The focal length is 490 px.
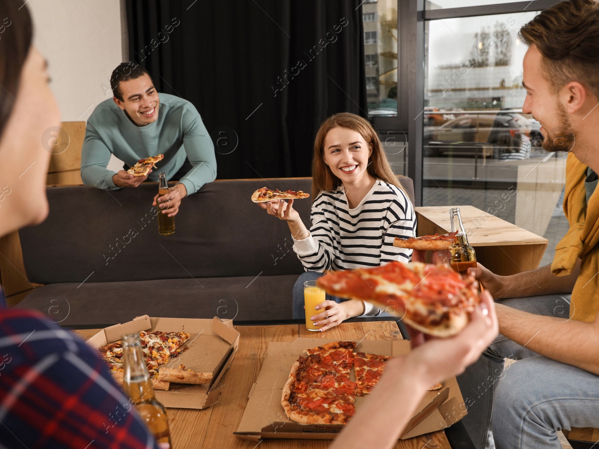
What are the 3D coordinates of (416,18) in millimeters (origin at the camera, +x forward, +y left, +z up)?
(4159, -992, 1744)

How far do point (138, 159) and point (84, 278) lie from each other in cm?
81

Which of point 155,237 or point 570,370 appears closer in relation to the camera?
point 570,370

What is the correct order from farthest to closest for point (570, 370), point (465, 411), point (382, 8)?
point (382, 8) → point (570, 370) → point (465, 411)

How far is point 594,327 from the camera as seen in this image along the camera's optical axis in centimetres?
128

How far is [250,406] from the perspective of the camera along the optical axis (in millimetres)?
1175

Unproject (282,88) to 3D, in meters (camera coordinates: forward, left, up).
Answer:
(4.29, 0.15, 1.19)

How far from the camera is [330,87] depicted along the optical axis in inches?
167

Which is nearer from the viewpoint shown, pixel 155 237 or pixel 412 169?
pixel 155 237

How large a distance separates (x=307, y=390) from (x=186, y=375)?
0.32 m

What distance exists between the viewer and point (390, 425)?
24.5 inches

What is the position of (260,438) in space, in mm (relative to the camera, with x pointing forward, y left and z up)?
(1083, 86, -470)

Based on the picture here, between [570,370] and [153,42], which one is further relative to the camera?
[153,42]

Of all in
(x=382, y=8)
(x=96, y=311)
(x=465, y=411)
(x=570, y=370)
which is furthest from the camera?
(x=382, y=8)

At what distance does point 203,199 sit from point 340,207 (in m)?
1.02

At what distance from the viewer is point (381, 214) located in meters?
2.25

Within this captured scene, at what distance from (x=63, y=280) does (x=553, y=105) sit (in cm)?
282

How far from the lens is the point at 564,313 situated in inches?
68.3

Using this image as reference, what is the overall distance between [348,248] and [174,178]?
110 inches

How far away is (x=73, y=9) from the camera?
12.4 ft

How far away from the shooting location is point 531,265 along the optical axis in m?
2.68

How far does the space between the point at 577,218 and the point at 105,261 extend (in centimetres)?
255

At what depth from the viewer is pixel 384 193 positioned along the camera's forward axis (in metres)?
2.28
